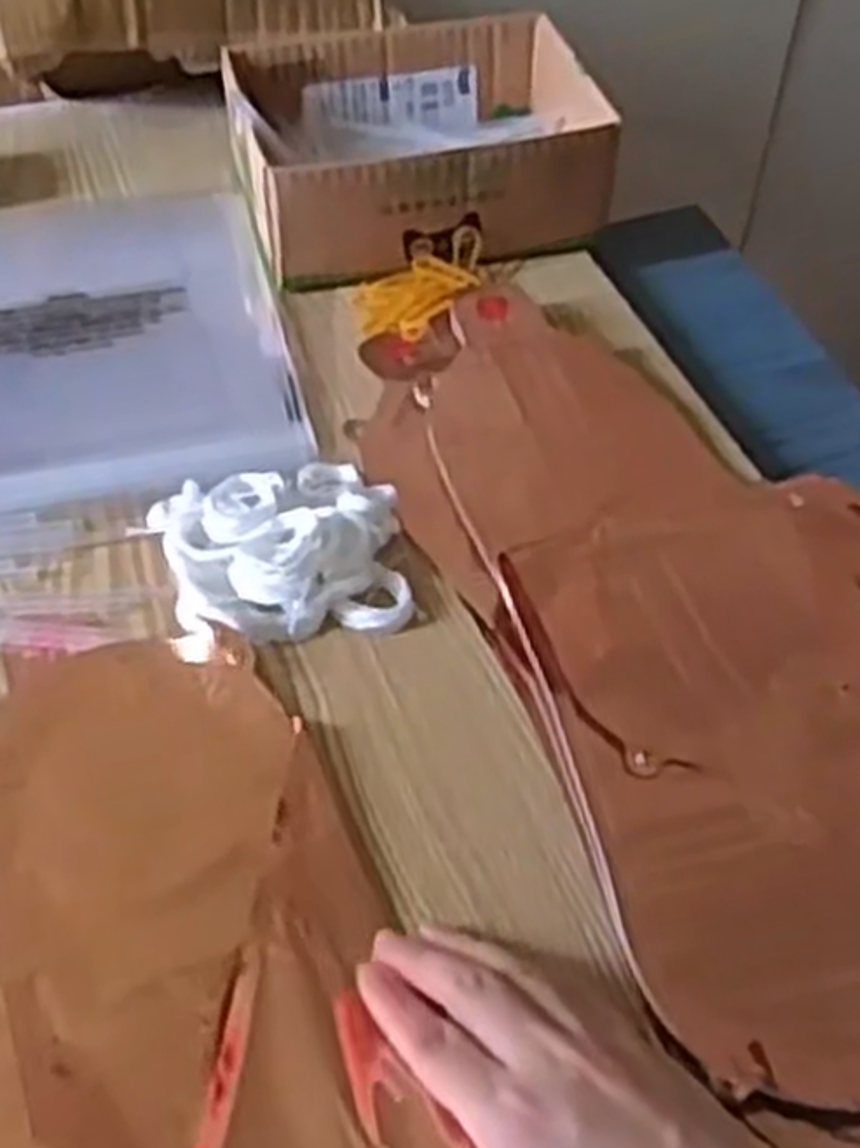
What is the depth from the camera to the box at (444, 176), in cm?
72.5
